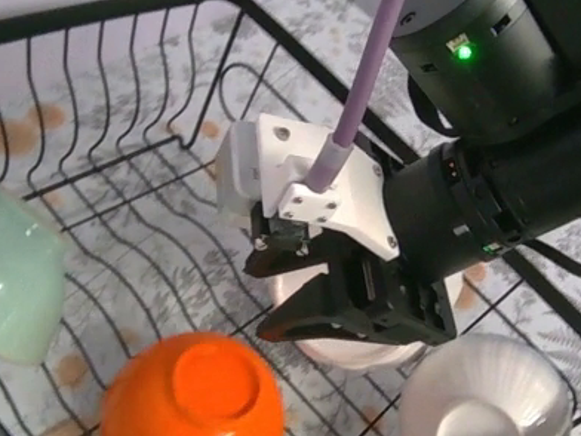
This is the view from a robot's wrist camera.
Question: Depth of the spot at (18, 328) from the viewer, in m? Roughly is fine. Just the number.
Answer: 0.34

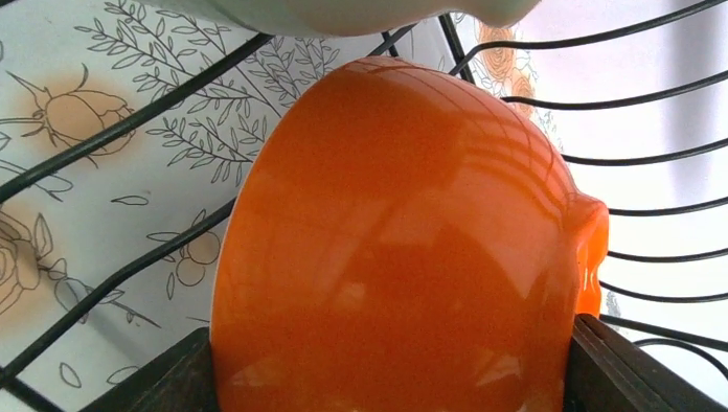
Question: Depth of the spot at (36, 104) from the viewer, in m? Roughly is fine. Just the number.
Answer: 0.10

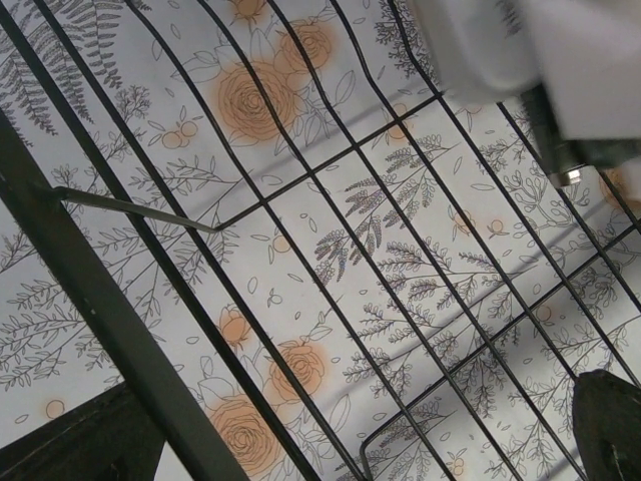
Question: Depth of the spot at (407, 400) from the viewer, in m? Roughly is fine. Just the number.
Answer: 0.22

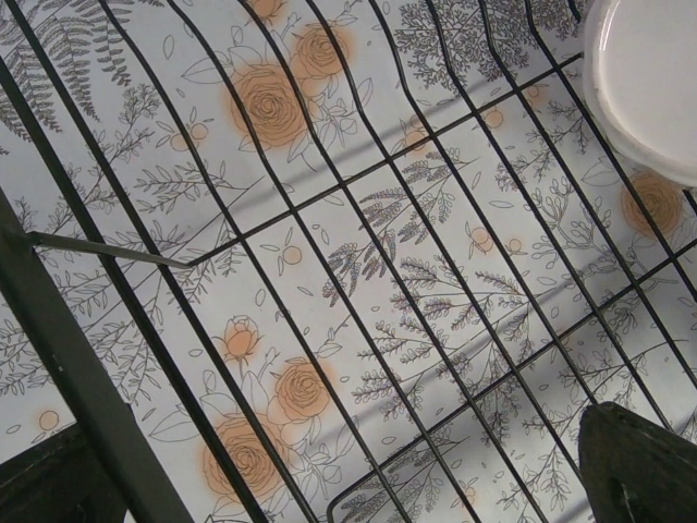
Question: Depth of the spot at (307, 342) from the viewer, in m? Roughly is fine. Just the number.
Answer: 0.23

